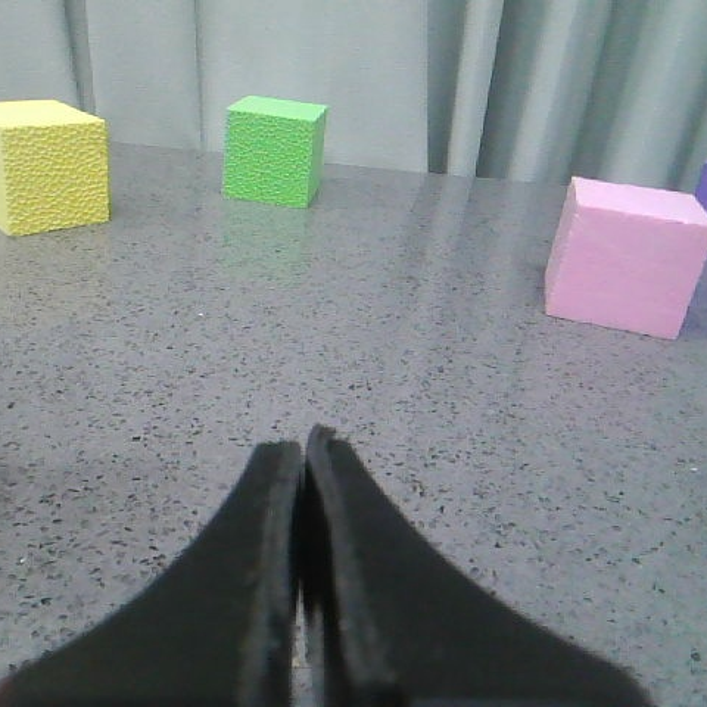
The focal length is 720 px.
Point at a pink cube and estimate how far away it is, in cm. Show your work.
Location: (629, 254)
Opposite edges: (615, 327), (643, 188)
Size in pixels = √((643 - 615)² + (327 - 188)²) = 142 px
True size ≈ 7.5 cm
Distance from the camera = focal length × true size / size in pixels = 720 × 7.5 / 142 = 38.0 cm
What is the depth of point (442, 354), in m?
0.323
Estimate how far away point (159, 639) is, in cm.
6.3
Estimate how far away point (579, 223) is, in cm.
35.0
